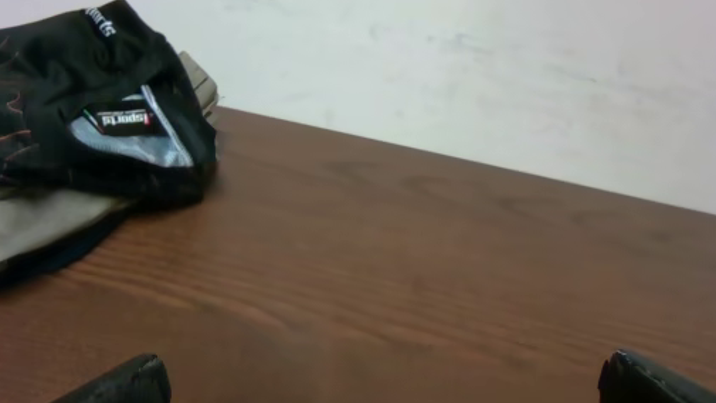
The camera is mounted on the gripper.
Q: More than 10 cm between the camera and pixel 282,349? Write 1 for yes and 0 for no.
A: 1
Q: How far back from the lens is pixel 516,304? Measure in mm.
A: 381 mm
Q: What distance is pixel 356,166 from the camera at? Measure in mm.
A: 540 mm
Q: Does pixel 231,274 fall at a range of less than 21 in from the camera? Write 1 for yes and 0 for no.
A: 1
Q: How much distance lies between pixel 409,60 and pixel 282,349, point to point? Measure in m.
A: 0.387 m
